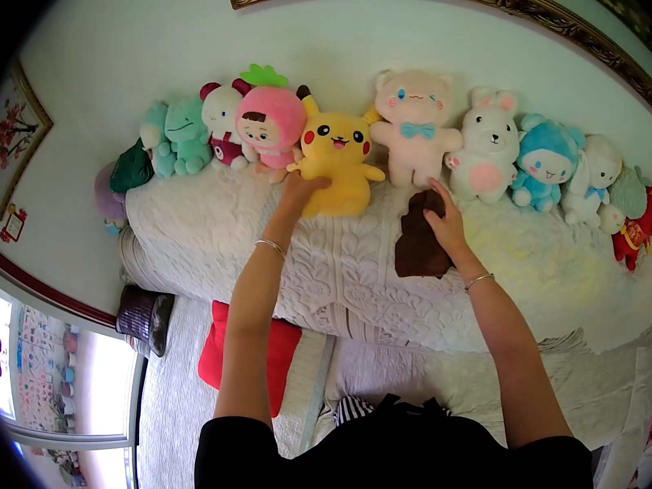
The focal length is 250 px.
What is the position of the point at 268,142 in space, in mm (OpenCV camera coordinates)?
(-118, -203, 464)

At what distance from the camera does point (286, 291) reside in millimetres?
679

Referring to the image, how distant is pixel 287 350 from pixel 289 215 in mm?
593

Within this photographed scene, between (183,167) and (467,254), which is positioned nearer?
(467,254)

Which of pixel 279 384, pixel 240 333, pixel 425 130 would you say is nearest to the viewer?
pixel 240 333

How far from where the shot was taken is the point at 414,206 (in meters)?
0.473

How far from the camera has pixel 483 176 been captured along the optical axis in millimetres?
415

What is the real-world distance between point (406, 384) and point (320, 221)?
2.220ft

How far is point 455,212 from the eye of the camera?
0.417 m

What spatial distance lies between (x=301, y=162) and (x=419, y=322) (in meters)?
0.510

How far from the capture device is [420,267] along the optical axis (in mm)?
483

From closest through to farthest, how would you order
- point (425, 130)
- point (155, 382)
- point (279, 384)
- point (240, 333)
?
point (240, 333) → point (425, 130) → point (279, 384) → point (155, 382)

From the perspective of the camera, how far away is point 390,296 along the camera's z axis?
0.608m

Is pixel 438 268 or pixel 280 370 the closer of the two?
pixel 438 268

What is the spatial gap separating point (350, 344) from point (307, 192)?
25.45 inches

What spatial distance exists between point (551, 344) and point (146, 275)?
167.5 centimetres

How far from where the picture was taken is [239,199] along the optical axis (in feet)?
1.873

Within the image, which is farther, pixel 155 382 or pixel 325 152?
pixel 155 382

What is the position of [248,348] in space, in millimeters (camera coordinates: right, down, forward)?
(-107, 138, 305)

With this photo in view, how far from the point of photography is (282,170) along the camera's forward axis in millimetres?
554

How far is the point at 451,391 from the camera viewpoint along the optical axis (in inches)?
29.16

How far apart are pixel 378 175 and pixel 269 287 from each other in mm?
299

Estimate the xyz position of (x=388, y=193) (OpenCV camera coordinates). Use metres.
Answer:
(0.136, -0.113, 0.529)
